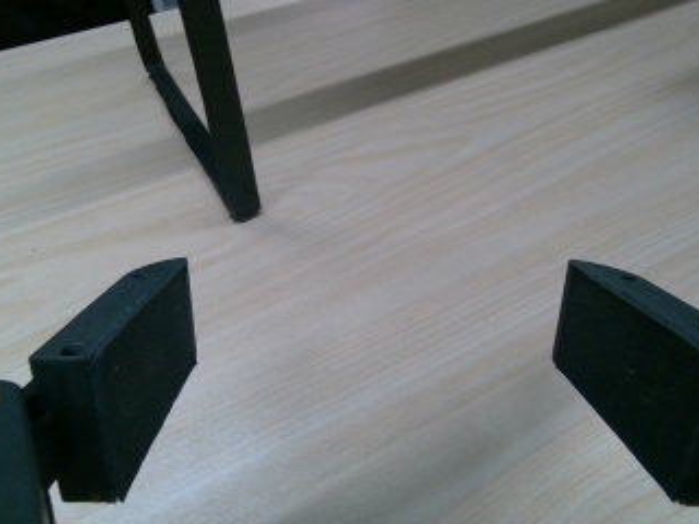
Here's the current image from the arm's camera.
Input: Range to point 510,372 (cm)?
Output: 11.2
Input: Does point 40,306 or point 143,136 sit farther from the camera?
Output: point 143,136
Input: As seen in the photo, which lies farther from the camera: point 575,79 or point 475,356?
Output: point 575,79
